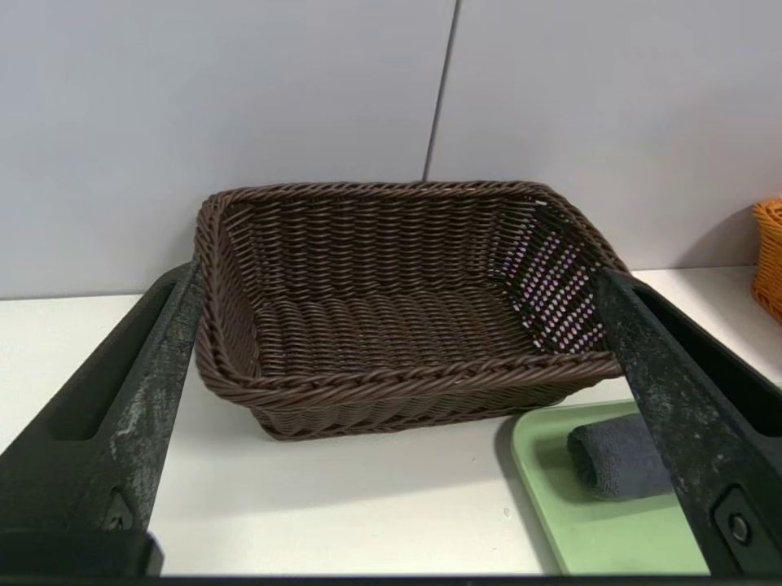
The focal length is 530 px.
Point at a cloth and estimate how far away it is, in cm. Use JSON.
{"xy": [615, 456], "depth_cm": 32.1}
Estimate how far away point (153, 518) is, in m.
0.317
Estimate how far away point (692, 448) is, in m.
0.087
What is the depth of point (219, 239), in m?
0.367
